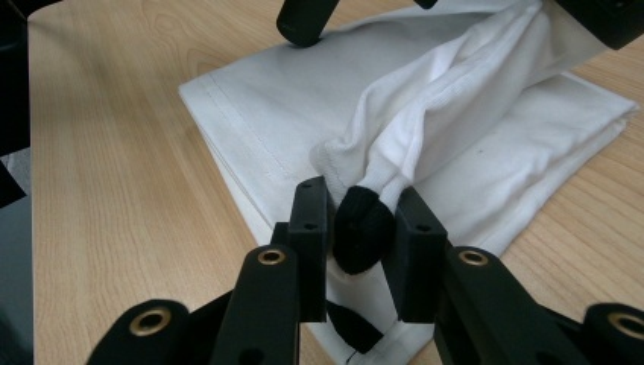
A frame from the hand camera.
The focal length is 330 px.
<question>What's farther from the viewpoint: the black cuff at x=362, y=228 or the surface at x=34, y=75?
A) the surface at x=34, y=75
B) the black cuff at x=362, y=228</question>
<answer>A)</answer>
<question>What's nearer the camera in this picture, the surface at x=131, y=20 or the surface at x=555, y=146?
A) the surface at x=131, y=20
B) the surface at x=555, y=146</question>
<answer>B)</answer>
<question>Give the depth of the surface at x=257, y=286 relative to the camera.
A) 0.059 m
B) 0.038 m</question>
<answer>A)</answer>
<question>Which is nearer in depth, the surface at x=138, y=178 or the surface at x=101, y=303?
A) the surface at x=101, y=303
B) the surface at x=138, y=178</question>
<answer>A)</answer>
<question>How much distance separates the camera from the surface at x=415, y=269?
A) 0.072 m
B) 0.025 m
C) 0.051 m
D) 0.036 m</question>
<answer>A)</answer>
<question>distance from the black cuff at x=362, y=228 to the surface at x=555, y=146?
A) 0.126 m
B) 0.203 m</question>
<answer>A)</answer>
